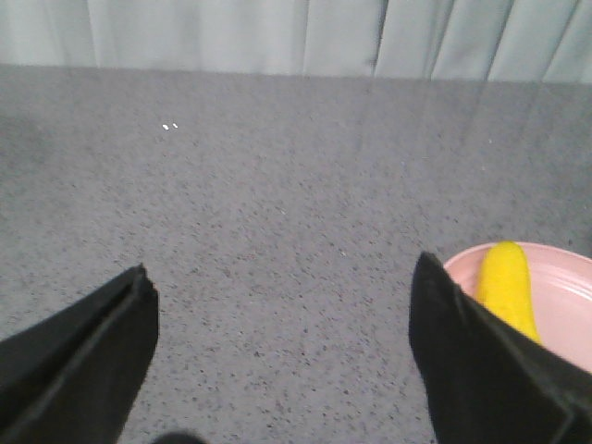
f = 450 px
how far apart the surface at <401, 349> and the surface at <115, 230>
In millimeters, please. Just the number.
269

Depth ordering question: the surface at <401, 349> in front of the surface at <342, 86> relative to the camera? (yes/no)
Yes

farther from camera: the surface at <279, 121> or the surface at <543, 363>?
surface at <279, 121>

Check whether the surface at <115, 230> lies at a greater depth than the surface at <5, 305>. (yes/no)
Yes

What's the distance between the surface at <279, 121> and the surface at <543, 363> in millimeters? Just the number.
542

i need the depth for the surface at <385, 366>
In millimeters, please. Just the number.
324

